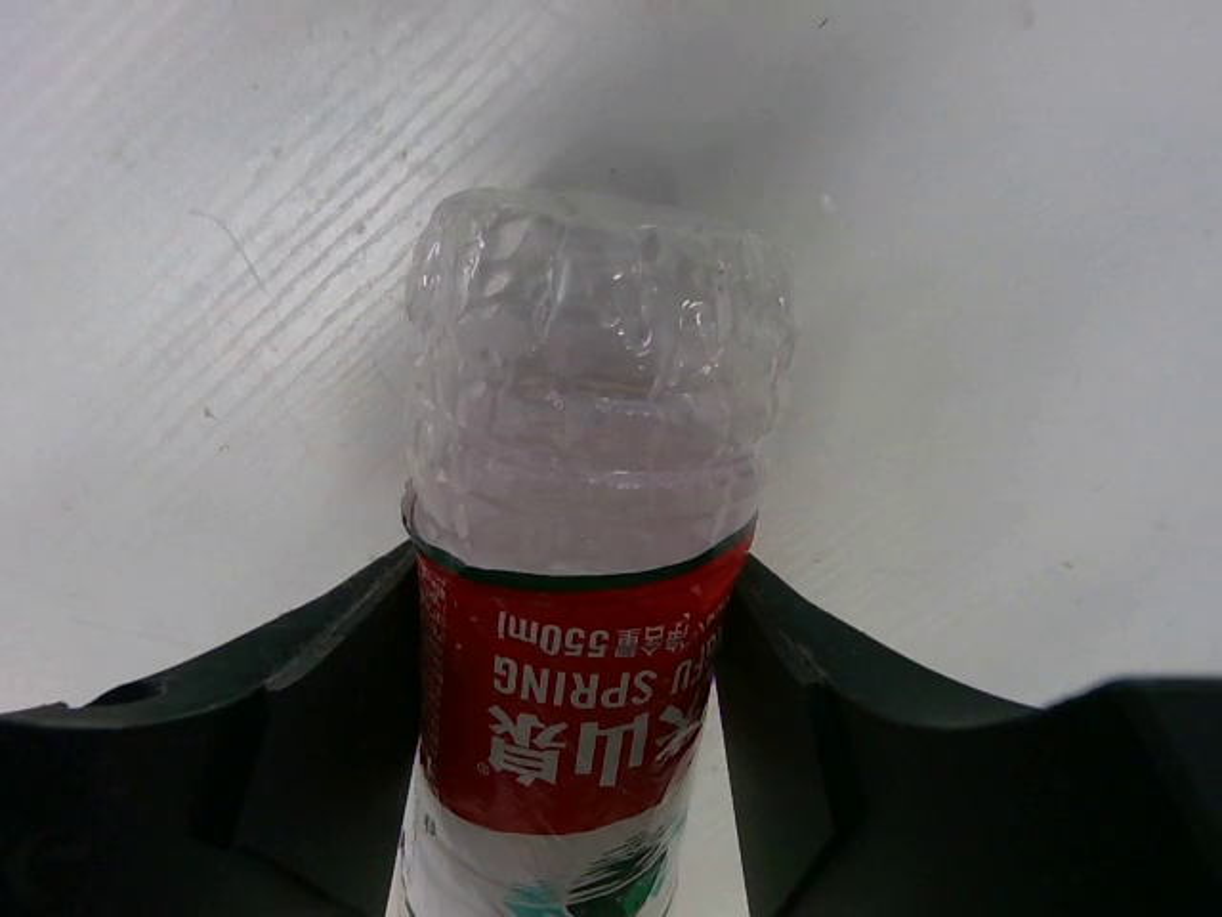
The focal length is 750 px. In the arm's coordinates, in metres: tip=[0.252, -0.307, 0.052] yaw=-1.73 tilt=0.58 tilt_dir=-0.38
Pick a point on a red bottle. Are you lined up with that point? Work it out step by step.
Red bottle: at (575, 736)
Going straight down, the gripper lands at: (575, 555)
Gap right in the image ≈ -0.004 m
Gap up in the image ≈ -0.012 m
Image right, in the arm's axes = (cos(yaw), sin(yaw)) = (cos(-1.73), sin(-1.73)) = (-0.159, -0.987)
Image up, in the arm's axes = (-sin(yaw), cos(yaw)) = (0.987, -0.159)
Move = gap right · image right + gap up · image up = -0.004 · (-0.159, -0.987) + (-0.012) · (0.987, -0.159) = (-0.011, 0.006) m
Goal = tip + move = (0.252, -0.307) + (-0.011, 0.006) = (0.241, -0.301) m
Distance to move = √((-0.011)² + 0.006²) = 0.013 m
Lined up (within 0.02 m)? 0.013 < 0.02, so yes
